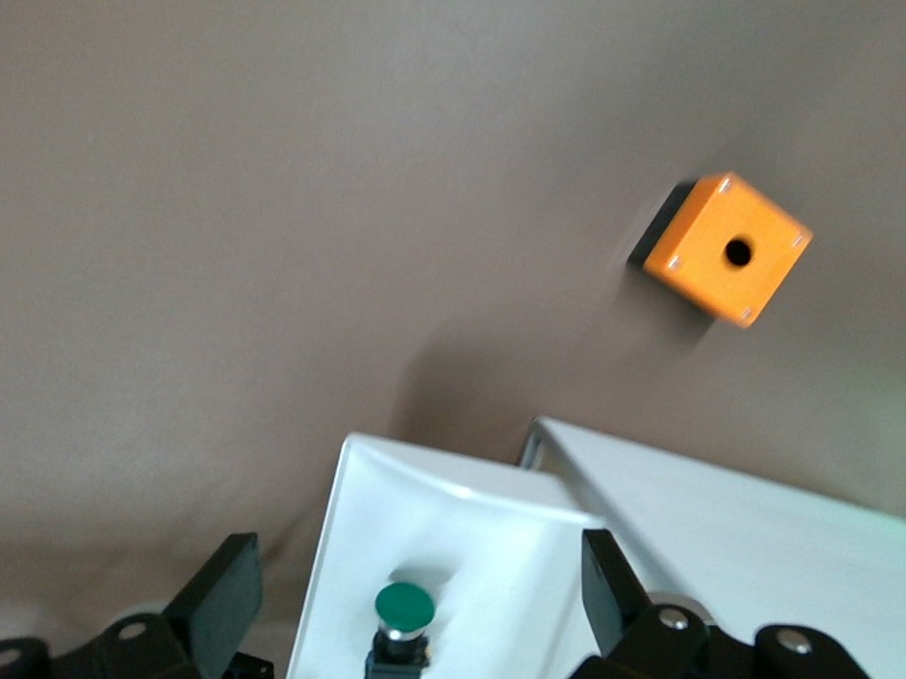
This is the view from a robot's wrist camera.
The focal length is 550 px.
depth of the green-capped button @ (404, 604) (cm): 34
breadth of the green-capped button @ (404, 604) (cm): 4
